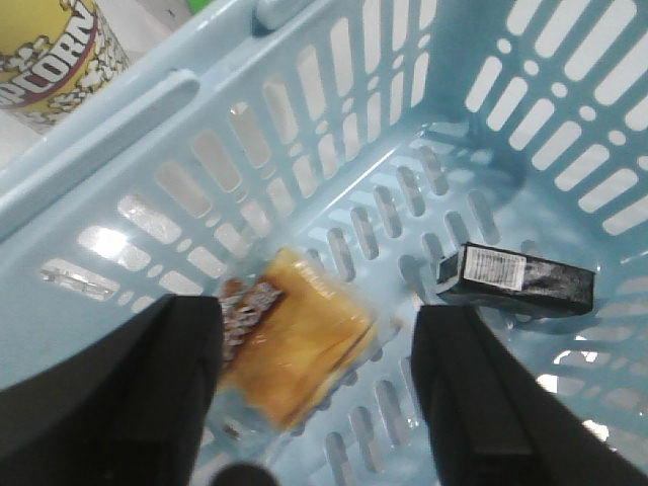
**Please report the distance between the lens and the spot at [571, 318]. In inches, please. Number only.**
11.8

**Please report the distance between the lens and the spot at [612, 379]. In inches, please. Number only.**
9.0

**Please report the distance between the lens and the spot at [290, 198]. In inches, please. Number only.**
12.0

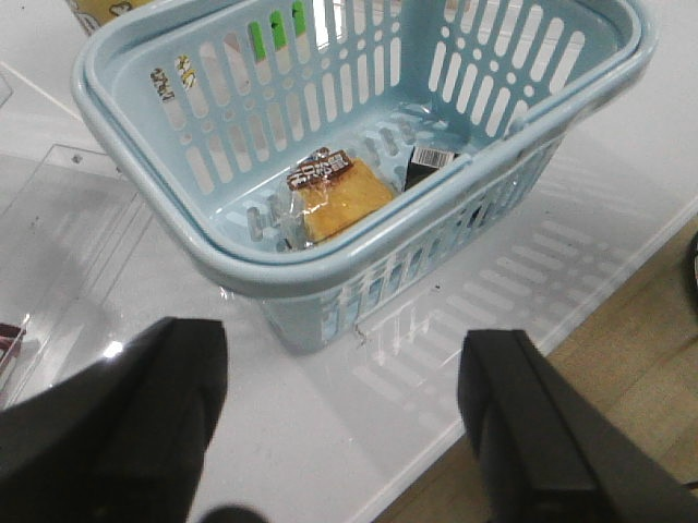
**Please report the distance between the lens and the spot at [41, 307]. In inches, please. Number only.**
17.1

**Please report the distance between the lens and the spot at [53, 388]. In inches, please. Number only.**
3.2

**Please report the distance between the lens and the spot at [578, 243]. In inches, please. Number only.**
18.0

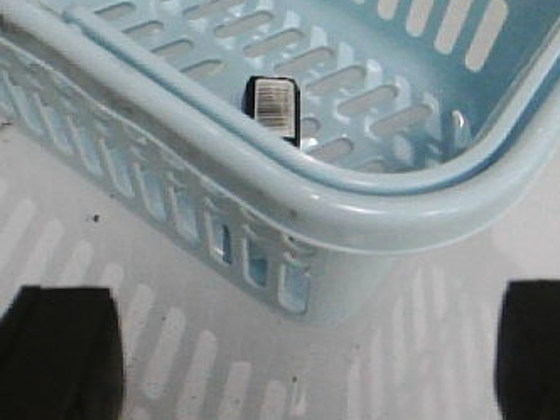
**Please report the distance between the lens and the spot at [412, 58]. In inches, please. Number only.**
18.2

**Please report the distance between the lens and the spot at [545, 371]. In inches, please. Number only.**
3.7

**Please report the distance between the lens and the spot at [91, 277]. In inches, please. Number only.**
16.1

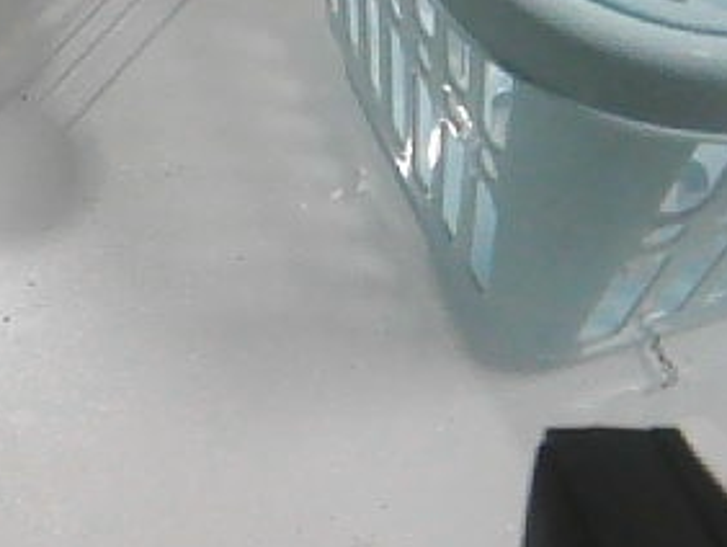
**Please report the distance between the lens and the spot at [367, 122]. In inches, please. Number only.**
17.3

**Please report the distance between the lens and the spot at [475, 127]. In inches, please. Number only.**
12.7

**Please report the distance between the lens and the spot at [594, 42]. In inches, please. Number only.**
8.8

